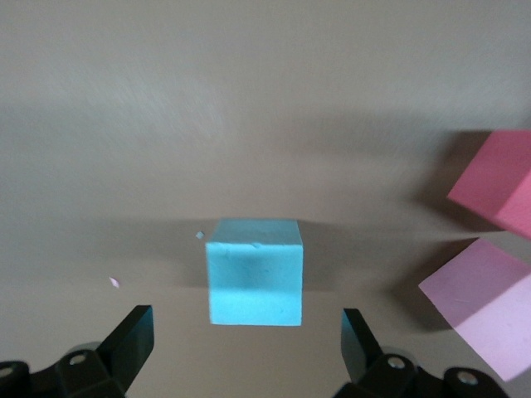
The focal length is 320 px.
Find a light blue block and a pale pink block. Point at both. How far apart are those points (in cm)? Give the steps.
Light blue block: pixel (253, 254), depth ≈ 20.7 cm
Pale pink block: pixel (479, 292), depth ≈ 22.3 cm
Offset across the image ≈ 16.0 cm
Depth offset = 22.3 - 20.7 = 1.6 cm
Total distance = sqrt(offset across the image^2 + depth offset^2) = sqrt(16.0^2 + 1.6^2) = 16.1 cm
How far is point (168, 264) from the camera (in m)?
0.273
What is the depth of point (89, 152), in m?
0.252
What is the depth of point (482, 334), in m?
0.215
